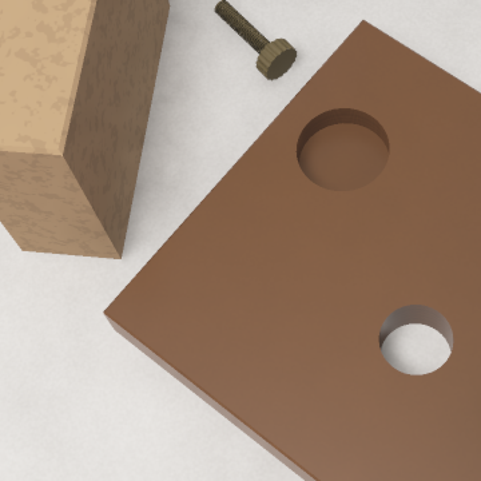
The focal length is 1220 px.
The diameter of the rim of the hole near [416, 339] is 1.5 centimeters.
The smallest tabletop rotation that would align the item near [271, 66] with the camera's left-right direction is 50 deg.
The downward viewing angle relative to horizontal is 66 deg.
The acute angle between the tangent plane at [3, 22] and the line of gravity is 90 deg.
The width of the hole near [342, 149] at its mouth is 2.0 centimeters.
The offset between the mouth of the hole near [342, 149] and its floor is 0.7 centimeters.
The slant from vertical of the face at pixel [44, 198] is 0 deg.
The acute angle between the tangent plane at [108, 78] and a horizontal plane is 90 deg.
